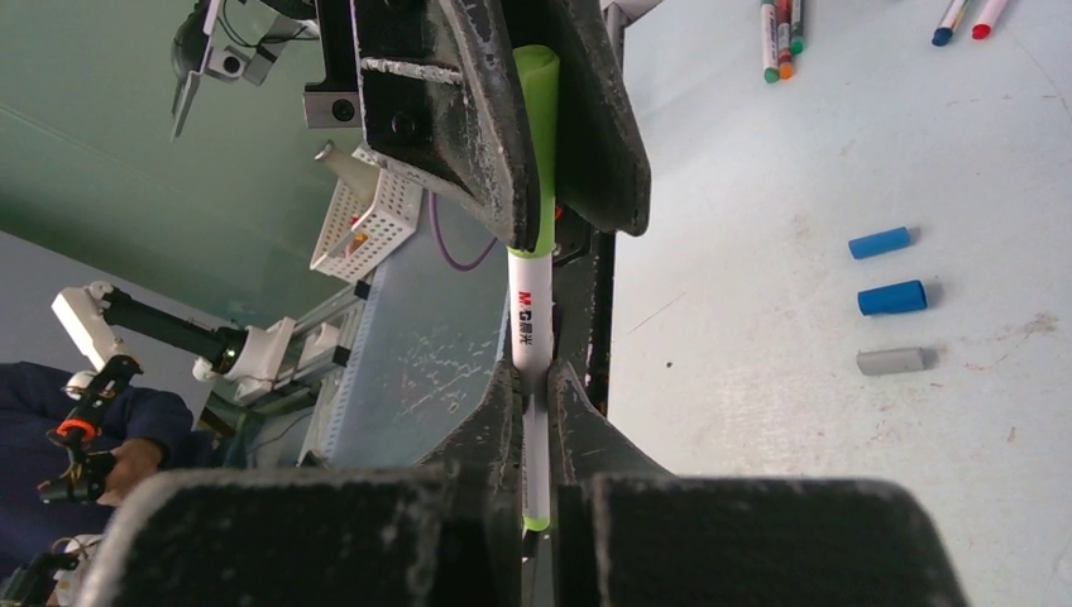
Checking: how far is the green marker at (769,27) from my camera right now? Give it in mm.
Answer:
470 mm
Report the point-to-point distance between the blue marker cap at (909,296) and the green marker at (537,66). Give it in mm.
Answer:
284 mm
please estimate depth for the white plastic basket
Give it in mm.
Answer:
880 mm
